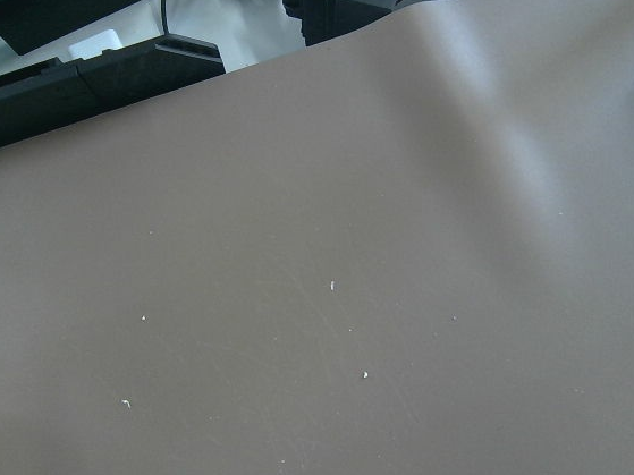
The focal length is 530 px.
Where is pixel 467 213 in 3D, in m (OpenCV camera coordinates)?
(0.121, -0.019, 0.423)

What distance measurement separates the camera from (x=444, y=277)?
16.17 inches

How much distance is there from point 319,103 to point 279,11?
195 mm

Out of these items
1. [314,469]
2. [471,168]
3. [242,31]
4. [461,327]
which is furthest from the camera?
[242,31]

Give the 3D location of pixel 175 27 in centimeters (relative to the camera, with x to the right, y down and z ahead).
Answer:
(-15.5, -22.9, 57.7)

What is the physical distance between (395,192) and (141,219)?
20.5cm

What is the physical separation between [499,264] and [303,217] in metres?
0.16

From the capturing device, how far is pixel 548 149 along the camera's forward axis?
0.44m

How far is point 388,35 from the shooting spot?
0.46m

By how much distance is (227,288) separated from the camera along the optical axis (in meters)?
0.41

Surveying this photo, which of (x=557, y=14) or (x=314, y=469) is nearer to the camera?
(x=314, y=469)

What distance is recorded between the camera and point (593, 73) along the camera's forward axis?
1.490ft

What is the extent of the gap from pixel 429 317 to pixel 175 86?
0.29 meters

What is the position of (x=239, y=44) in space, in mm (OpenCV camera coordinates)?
(-83, -208, 572)

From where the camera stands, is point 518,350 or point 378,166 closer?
point 518,350

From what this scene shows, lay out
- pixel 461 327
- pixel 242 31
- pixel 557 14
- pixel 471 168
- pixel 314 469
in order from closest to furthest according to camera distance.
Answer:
pixel 314 469, pixel 461 327, pixel 471 168, pixel 557 14, pixel 242 31

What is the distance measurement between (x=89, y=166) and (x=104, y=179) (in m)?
0.02

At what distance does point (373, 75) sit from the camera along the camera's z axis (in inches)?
17.84

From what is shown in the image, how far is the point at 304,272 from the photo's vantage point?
41.2 centimetres

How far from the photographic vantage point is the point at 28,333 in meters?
0.40

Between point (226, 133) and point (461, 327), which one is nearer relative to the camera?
point (461, 327)

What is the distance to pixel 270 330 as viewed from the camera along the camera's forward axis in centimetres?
40.1

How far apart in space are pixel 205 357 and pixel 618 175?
0.36 meters
